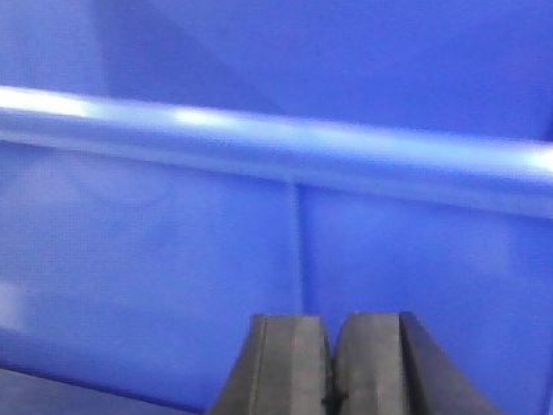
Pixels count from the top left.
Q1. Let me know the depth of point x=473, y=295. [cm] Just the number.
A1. 23

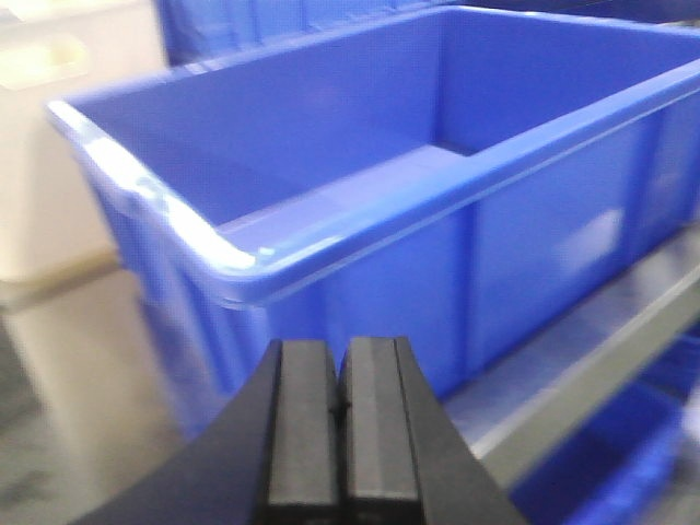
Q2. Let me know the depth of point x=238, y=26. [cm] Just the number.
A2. 57

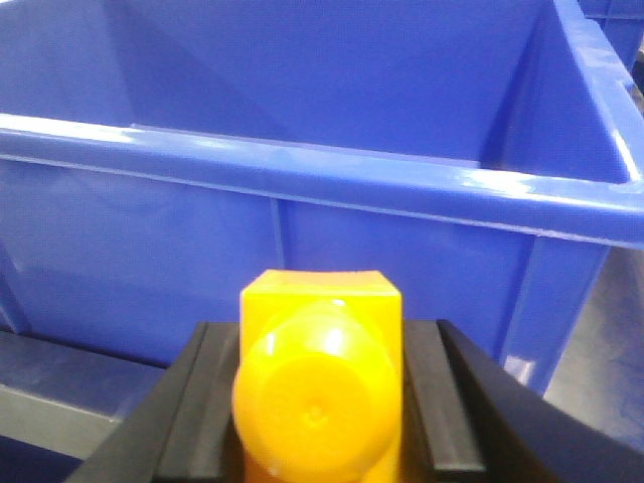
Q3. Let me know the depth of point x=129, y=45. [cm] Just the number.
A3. 55

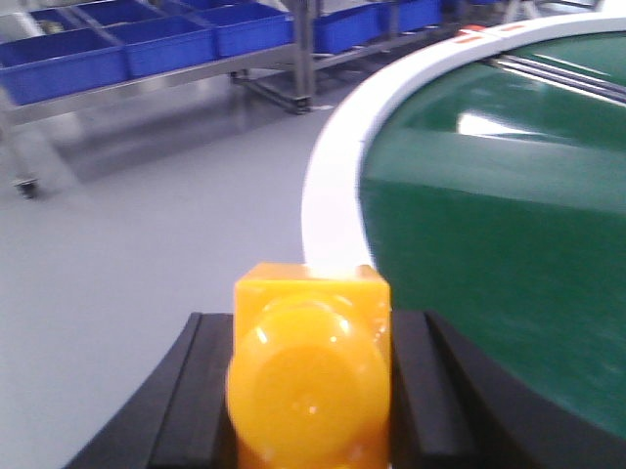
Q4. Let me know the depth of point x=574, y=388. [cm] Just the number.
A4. 37

